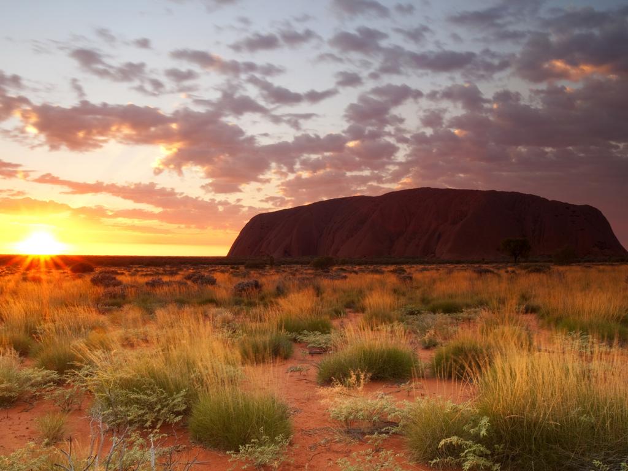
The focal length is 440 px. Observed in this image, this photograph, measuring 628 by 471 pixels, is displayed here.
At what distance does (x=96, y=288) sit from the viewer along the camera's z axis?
18.8m

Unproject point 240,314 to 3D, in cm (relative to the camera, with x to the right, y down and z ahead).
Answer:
(-218, 234, 1299)

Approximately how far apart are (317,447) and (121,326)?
732 centimetres

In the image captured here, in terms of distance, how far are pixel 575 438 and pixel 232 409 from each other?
3.02 m

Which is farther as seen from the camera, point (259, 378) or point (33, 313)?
point (33, 313)

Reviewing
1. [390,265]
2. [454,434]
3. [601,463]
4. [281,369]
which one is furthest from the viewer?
[390,265]

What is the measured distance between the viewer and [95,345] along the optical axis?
24.6 feet

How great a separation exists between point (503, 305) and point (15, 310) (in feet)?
44.0

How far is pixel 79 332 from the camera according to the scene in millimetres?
8742

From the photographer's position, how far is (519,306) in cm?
1319

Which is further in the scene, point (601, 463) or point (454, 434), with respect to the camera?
point (454, 434)

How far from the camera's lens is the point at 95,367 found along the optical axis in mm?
6195

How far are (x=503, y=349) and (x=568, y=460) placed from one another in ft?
5.74

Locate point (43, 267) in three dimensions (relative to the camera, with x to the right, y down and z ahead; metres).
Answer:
(-28.60, 3.41, 46.62)

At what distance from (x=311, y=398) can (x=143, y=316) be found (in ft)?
25.0

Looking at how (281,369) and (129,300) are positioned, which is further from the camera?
(129,300)

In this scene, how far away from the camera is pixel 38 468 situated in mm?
3541

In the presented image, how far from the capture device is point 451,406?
409 cm

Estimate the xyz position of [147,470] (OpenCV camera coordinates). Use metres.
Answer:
(-1.22, 1.72, 3.23)

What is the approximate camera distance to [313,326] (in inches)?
411

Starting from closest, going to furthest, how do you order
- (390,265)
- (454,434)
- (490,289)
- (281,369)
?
(454,434)
(281,369)
(490,289)
(390,265)

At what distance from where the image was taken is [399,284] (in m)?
21.0

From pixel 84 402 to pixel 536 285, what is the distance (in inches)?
680
